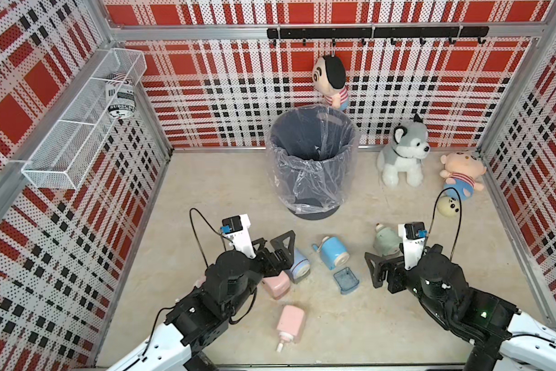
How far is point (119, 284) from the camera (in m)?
0.958
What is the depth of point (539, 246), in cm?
99.5
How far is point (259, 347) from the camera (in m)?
0.809
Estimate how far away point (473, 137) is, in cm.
124.1
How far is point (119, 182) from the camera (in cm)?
98.8
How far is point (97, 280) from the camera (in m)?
0.883
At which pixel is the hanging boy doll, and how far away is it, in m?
(334, 90), 0.946 m
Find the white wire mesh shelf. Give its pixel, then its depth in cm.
(98, 105), 81.6 cm
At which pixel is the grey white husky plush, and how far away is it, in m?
(405, 154), 1.026 m
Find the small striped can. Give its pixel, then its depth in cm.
(121, 102), 77.9 cm
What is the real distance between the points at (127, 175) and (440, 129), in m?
1.081
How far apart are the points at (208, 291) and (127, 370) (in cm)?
15.2
